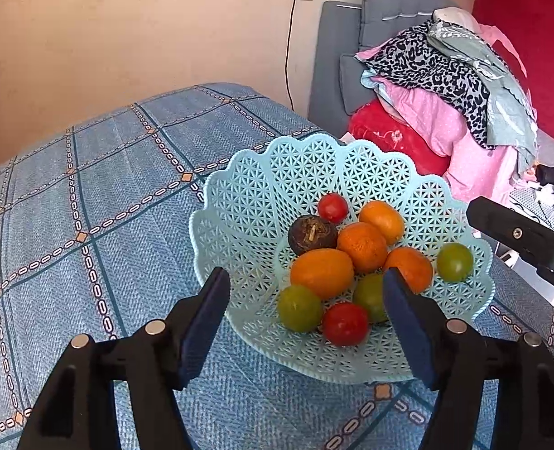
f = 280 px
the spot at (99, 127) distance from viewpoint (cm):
36.1
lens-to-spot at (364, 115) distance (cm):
129.2
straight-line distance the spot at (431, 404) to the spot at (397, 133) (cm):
128.1
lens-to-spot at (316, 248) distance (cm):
20.4
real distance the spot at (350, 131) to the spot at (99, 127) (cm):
123.0
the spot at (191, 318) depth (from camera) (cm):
8.2
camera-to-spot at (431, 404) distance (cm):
13.9
